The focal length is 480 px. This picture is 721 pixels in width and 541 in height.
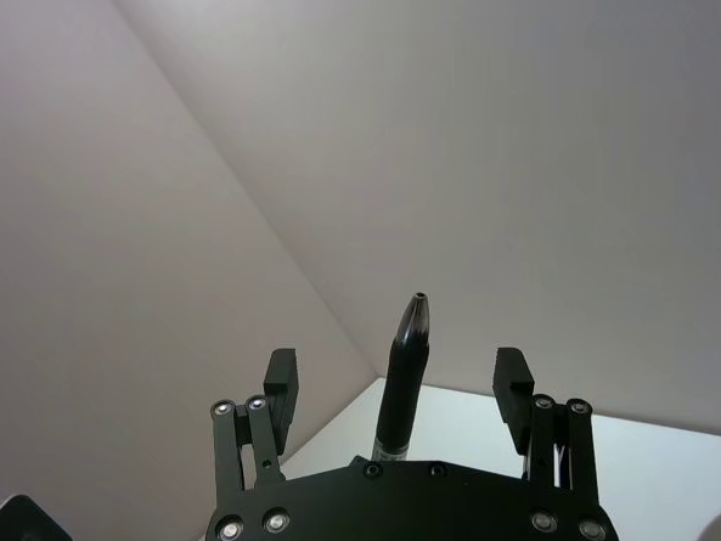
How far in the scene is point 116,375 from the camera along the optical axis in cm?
77.7

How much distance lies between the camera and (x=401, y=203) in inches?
21.64

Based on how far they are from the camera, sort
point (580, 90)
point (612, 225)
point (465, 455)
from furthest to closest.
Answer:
1. point (465, 455)
2. point (612, 225)
3. point (580, 90)

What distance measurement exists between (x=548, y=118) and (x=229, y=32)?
0.456 meters

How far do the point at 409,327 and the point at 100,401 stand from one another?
2.553 feet

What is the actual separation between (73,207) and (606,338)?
0.777 m

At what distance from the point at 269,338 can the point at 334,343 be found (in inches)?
5.21

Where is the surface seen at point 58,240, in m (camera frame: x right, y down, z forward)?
(-0.476, -0.048, 0.752)

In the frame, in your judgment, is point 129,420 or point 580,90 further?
point 129,420

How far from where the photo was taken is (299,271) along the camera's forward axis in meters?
0.932

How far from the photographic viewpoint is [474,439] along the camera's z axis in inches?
23.55

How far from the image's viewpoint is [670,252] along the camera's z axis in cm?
32.9

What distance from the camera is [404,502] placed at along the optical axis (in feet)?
0.346

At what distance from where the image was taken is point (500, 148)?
391mm

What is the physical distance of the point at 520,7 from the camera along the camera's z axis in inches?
12.03

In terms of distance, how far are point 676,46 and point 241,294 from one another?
2.461ft

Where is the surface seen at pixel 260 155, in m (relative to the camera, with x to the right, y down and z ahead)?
(-0.160, -0.186, 0.765)

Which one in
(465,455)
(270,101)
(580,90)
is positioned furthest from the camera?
(270,101)

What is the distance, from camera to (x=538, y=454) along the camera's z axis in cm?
14.2

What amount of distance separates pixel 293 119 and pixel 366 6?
0.771 feet

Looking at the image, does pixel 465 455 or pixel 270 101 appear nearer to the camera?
pixel 465 455

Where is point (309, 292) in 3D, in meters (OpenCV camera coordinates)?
(-0.099, 0.042, 0.931)

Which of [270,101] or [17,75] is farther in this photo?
[17,75]
